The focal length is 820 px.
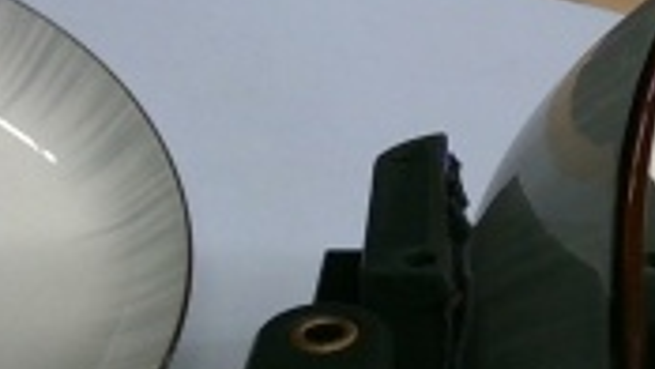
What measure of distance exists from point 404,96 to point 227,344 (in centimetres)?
15.4

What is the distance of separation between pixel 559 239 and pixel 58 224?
0.602 feet

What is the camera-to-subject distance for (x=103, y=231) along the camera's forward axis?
233mm

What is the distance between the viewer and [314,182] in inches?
11.77

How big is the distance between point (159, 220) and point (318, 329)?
160 mm

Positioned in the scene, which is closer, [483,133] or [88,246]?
[88,246]

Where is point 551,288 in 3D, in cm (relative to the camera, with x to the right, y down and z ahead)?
(2.2, 1.0, 7.9)

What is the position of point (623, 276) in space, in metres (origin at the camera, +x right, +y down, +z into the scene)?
(0.027, 0.008, 0.071)

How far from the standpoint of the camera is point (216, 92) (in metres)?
0.31

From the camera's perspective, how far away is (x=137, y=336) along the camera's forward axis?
0.21 meters

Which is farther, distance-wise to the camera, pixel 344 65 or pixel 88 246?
pixel 344 65

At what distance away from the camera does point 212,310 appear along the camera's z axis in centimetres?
24.8

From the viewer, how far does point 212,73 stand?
312mm

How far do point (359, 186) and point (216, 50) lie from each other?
0.08 m

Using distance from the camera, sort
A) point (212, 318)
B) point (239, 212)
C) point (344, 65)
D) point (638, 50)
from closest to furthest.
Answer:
1. point (638, 50)
2. point (212, 318)
3. point (239, 212)
4. point (344, 65)

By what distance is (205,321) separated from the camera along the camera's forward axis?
0.24 metres

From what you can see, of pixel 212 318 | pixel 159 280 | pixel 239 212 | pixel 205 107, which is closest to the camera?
pixel 159 280

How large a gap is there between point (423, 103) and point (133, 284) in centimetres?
17.7

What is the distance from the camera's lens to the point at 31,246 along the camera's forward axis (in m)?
0.23

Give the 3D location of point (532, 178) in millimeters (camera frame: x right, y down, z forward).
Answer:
(23, -1, 91)

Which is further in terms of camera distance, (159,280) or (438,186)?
(159,280)

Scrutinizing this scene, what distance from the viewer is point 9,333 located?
0.21 meters
